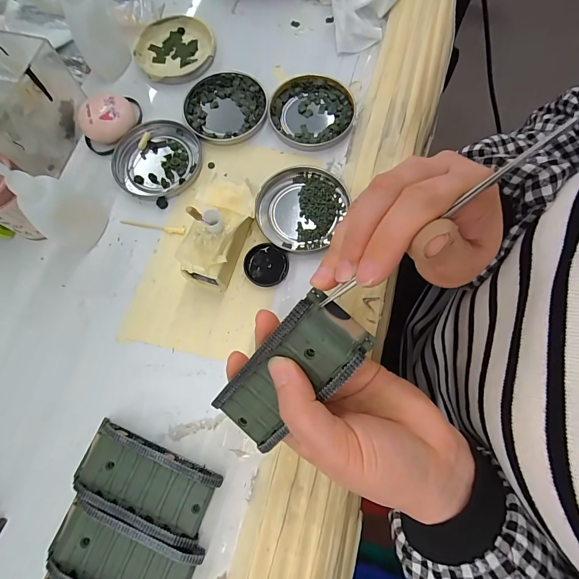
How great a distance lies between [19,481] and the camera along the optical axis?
252 millimetres

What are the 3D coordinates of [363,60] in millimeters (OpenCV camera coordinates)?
(74, -230, 342)

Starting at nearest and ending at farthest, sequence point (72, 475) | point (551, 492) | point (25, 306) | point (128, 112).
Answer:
point (551, 492) → point (72, 475) → point (25, 306) → point (128, 112)

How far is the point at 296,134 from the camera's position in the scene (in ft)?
1.052

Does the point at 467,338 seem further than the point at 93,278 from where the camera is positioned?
No

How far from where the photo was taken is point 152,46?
1.161 feet

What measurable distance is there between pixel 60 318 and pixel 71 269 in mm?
42

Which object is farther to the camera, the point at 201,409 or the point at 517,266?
the point at 201,409

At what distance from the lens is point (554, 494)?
0.534ft

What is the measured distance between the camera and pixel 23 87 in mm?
267

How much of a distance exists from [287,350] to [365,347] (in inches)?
1.60

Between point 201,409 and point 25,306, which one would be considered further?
point 25,306

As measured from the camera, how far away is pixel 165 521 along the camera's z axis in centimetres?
23.2

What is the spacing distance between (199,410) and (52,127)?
0.921ft

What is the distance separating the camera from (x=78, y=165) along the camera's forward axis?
32.3cm

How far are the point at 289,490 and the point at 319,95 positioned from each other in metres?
0.337

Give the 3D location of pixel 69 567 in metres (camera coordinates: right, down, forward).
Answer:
(-0.139, 0.175, 0.224)

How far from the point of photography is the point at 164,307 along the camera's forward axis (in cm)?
28.1

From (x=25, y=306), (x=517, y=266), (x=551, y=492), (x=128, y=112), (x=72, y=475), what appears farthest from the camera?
(x=128, y=112)

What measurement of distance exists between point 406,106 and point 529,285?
0.671 feet

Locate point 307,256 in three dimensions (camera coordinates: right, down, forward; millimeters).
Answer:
(14, -27, 287)

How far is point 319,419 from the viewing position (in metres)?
0.169

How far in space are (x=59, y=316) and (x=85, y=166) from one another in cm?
14.2
